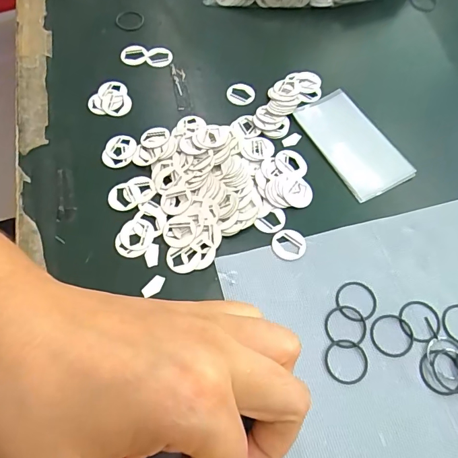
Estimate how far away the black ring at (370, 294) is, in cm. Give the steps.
Opposite edges: (335, 301), (376, 301)
True size ≈ 2.1 cm
Size in pixels = 376 - 335 = 41 px
Focal length ≈ 420 px
Depth = focal length * true size / size in pixels = 420 * 2.1 / 41 = 21.5 cm
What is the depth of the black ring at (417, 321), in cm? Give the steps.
Opposite edges: (410, 301), (433, 338)
True size ≈ 2.2 cm
Size in pixels = sqrt((433 - 410)^2 + (338 - 301)^2) = 44 px
Depth = focal length * true size / size in pixels = 420 * 2.2 / 44 = 21.0 cm
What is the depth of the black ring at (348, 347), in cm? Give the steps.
Opposite edges: (346, 339), (346, 385)
True size ≈ 2.2 cm
Size in pixels = 385 - 339 = 46 px
Depth = focal length * true size / size in pixels = 420 * 2.2 / 46 = 20.1 cm
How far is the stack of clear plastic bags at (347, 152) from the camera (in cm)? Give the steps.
Opposite edges: (320, 99), (389, 190)
True size ≈ 7.1 cm
Size in pixels = sqrt((389 - 320)^2 + (190 - 99)^2) = 114 px
Depth = focal length * true size / size in pixels = 420 * 7.1 / 114 = 26.2 cm
